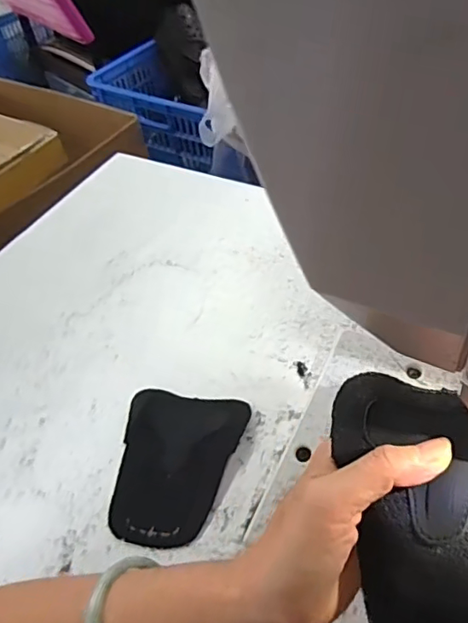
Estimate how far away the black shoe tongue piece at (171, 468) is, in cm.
44.6
